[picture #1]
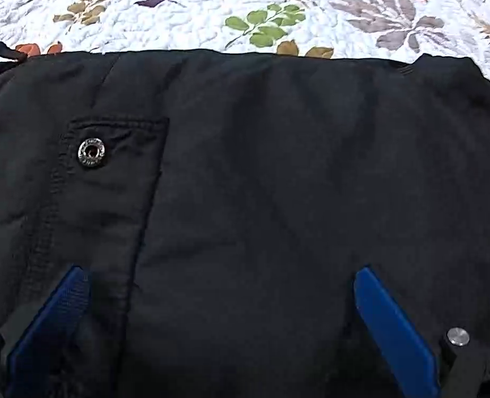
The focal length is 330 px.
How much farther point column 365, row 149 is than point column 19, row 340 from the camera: eight centimetres.
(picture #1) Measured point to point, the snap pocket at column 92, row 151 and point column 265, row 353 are ten centimetres apart.
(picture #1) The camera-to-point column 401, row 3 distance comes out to thirty-three centimetres.
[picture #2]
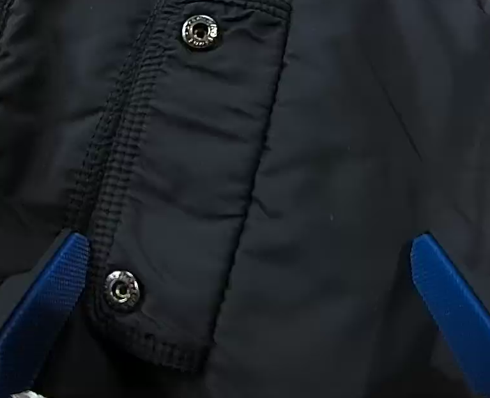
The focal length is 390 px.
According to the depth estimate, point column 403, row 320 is ten centimetres from the camera.
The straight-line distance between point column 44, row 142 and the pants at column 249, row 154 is six centimetres.
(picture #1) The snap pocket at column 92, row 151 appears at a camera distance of twelve centimetres.
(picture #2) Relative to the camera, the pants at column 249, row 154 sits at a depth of eleven centimetres.
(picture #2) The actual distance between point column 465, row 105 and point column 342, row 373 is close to ten centimetres.
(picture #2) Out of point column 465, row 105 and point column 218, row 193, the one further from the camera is point column 465, row 105.
